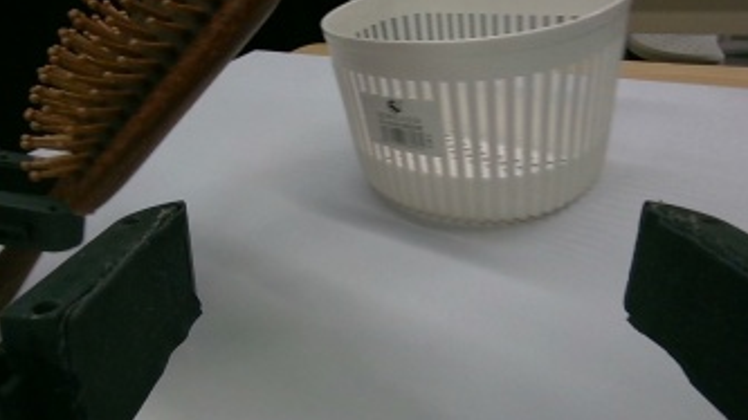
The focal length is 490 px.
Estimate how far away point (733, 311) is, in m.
0.072
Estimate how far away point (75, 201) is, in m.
0.168
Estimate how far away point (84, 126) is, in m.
0.161
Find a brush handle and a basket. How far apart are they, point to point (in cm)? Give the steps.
Brush handle: at (1, 281), depth ≈ 20.6 cm
Basket: at (477, 61), depth ≈ 20.3 cm
Gap across the image ≈ 22.1 cm
Depth gap = 20.6 - 20.3 = 0.3 cm
Straight-line distance = √(gap across the image² + depth gap²) = √(22.1² + 0.3²) = 22.1 cm
